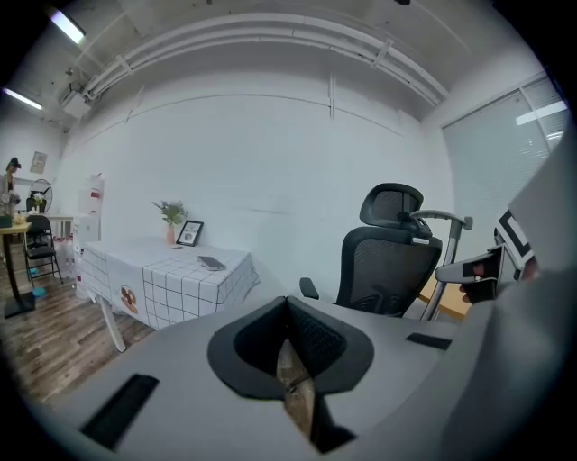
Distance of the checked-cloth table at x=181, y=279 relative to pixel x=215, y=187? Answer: About 76 centimetres, straight-line.
